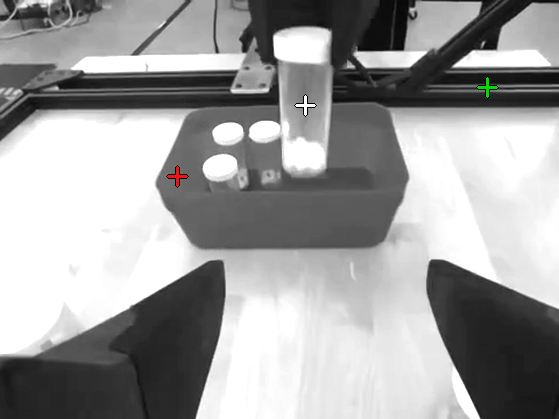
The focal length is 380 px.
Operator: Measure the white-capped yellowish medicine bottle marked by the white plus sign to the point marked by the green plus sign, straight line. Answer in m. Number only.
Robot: 0.393
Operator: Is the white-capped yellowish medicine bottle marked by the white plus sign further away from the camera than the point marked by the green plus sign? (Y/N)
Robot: N.
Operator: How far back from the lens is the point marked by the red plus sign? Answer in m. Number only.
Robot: 0.308
